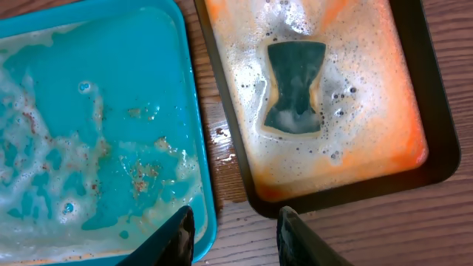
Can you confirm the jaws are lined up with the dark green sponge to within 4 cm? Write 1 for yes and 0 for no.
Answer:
0
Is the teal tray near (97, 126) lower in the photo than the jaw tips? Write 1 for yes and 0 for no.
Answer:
0
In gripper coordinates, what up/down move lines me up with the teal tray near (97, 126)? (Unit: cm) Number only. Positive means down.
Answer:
3.9
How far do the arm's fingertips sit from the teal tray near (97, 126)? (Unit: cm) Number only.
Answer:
24.6
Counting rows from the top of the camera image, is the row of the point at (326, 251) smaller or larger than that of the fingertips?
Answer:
larger
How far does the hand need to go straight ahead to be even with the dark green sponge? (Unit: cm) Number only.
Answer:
15.6
